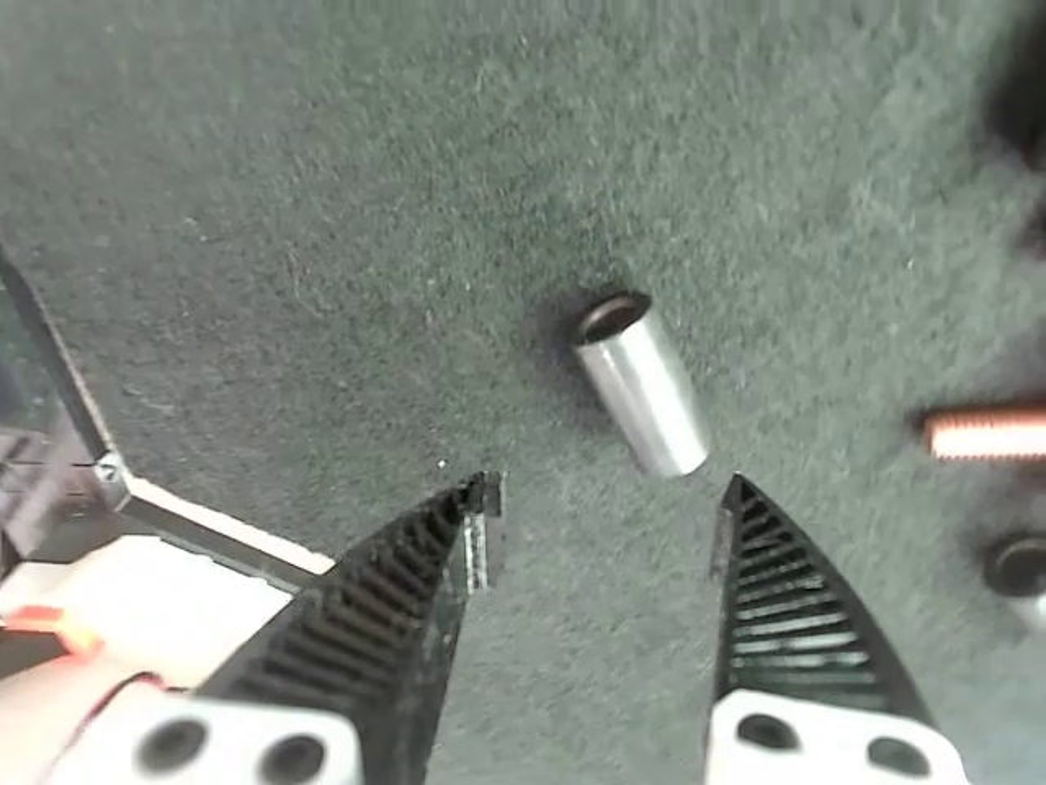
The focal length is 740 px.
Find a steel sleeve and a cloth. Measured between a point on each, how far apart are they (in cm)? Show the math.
Steel sleeve: at (641, 390), depth ≈ 15.3 cm
Cloth: at (327, 197), depth ≈ 14.9 cm
Difference across the image ≈ 7.4 cm
Depth difference = 15.3 − 14.9 = 0.4 cm
Distance = √(difference across the image² + depth difference²) = √(7.4² + 0.4²) = 7.4 cm
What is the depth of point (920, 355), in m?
0.159
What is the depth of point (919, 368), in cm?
16.0
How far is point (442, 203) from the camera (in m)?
0.149
